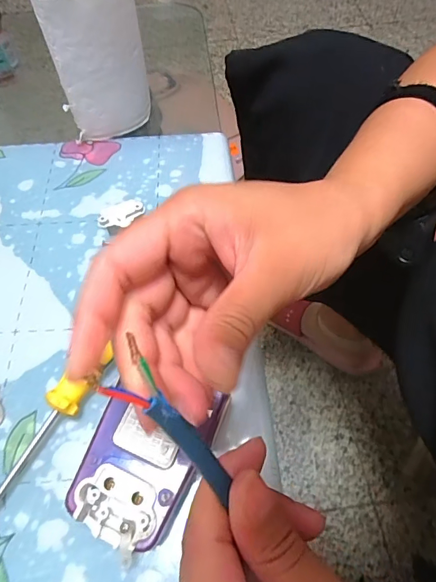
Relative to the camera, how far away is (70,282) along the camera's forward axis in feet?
1.032

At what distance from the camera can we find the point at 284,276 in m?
0.158

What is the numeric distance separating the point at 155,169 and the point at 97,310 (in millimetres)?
242

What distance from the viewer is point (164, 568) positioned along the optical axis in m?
0.234

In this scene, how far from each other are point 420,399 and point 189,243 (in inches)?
12.45

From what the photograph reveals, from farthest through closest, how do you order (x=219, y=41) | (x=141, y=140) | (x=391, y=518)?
(x=219, y=41) > (x=391, y=518) > (x=141, y=140)

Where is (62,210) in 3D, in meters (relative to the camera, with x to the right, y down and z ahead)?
(-0.133, -0.069, 0.346)

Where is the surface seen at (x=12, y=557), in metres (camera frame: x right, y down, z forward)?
(-0.112, 0.144, 0.237)

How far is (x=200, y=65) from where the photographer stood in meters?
1.219

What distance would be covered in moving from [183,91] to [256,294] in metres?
0.741

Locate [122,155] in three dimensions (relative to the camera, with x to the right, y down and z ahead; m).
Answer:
(-0.089, -0.127, 0.377)

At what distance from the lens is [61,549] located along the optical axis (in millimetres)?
239

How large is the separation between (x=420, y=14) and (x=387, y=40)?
0.273 meters

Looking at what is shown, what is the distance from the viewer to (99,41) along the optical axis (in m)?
0.307

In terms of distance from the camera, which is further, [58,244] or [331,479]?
[331,479]

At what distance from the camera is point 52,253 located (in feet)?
1.074

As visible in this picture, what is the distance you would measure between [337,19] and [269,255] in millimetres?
1442

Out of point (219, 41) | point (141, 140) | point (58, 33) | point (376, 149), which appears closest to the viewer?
point (376, 149)

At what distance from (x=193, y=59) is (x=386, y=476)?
3.897 feet

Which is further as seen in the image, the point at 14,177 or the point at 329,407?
the point at 329,407

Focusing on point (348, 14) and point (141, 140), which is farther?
point (348, 14)

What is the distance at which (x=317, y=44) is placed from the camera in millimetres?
345

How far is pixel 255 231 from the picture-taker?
16.4cm
